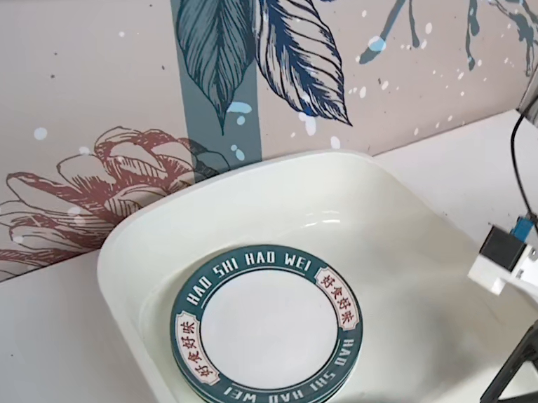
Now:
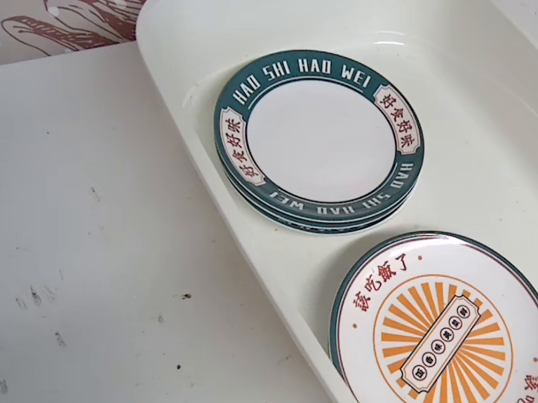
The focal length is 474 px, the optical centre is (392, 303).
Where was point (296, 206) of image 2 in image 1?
[249, 398]
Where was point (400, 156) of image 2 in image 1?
[342, 333]
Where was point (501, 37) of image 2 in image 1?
[420, 218]
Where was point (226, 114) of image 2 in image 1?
[180, 318]
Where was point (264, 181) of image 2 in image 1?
[218, 378]
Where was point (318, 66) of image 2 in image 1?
[263, 257]
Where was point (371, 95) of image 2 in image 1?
[312, 277]
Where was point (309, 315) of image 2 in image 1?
out of view
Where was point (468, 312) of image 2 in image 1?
out of view
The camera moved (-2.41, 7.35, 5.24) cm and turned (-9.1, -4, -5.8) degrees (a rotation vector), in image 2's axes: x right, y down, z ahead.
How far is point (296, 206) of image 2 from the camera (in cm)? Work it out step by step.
In image 1: (249, 398)
Lens distortion: small, but non-square pixels can throw off triangulation
Estimated depth ≈ 38.1 cm
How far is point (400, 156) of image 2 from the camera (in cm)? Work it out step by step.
In image 1: (342, 333)
Lens distortion: small, but non-square pixels can throw off triangulation
Estimated depth ≈ 43.1 cm
